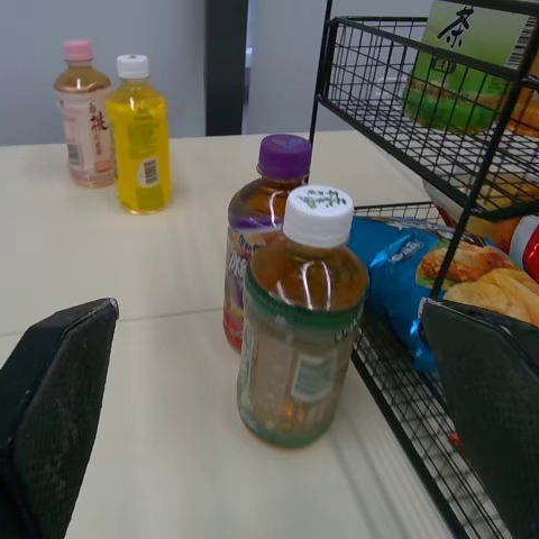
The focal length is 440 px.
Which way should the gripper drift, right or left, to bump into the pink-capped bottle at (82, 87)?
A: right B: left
B: left

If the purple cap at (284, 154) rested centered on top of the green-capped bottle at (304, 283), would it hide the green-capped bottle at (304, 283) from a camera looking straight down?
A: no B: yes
A: no

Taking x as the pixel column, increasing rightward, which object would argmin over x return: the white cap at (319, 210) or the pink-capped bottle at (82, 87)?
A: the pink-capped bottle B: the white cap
A: the pink-capped bottle

